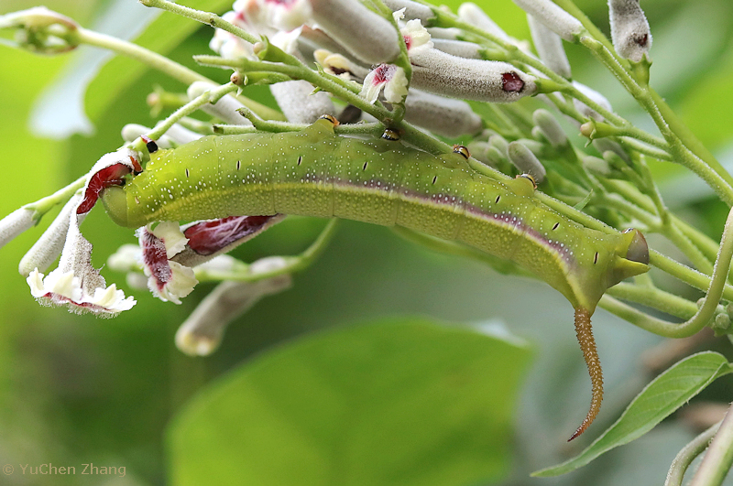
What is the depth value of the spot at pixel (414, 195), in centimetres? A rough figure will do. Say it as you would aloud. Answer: nine centimetres
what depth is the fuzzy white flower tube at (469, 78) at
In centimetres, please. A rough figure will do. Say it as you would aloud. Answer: nine centimetres
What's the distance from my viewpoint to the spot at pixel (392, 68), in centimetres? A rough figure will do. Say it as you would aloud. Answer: eight centimetres
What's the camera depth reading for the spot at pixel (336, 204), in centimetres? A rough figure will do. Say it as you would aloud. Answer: nine centimetres
